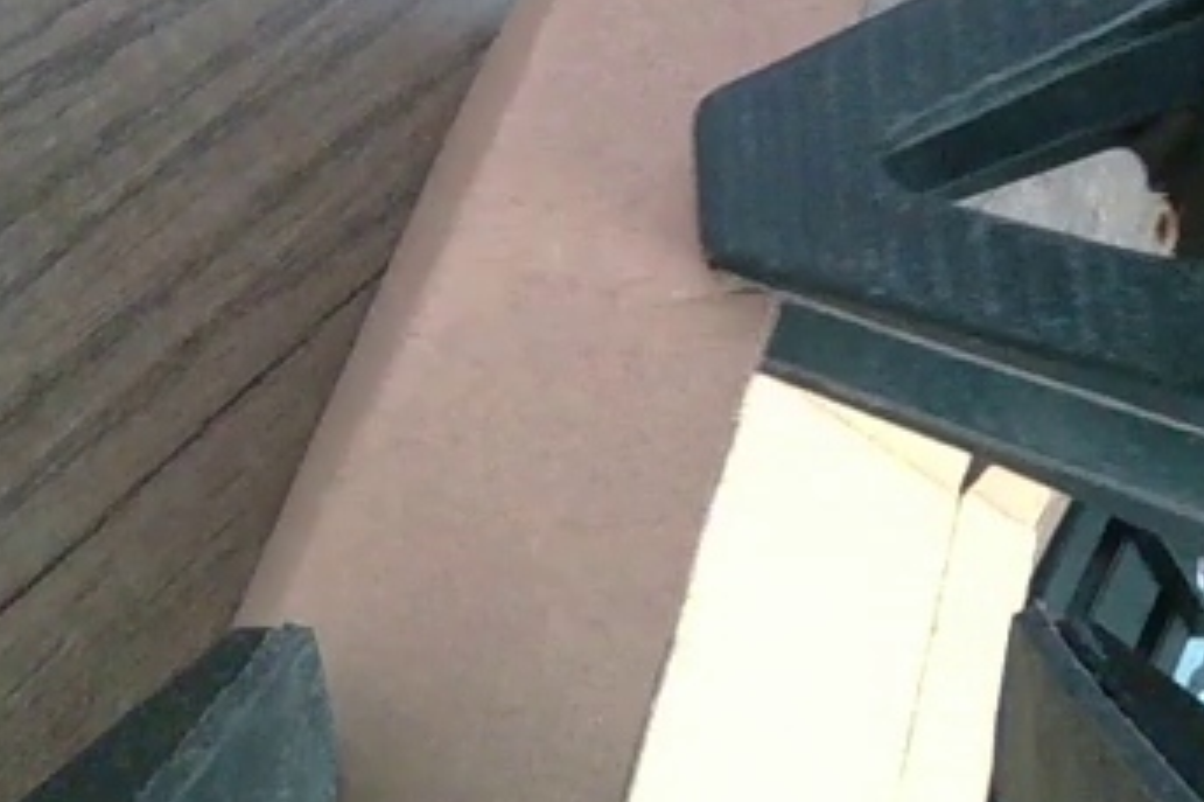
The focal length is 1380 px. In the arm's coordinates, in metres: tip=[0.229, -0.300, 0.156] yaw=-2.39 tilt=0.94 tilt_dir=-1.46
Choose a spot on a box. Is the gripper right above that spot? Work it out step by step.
Box: pixel (656, 614)
Going straight down, the gripper lands at: (607, 699)
Offset right in the image ≈ 0.003 m
Offset up in the image ≈ 0.005 m
Image right, in the arm's axes = (cos(yaw), sin(yaw)) = (cos(-2.39), sin(-2.39)) = (-0.731, -0.683)
Image up, in the arm's axes = (-sin(yaw), cos(yaw)) = (0.683, -0.731)
Move = offset right × image right + offset up × image up = 0.003 × (-0.731, -0.683) + 0.005 × (0.683, -0.731) = (0.001, -0.006) m
Goal = tip + move = (0.229, -0.300) + (0.001, -0.006) = (0.230, -0.306) m
Length of the move = √(0.001² + (-0.006)²) = 0.006 m
Lined up (within 0.02 m)? 0.006 < 0.02, so yes
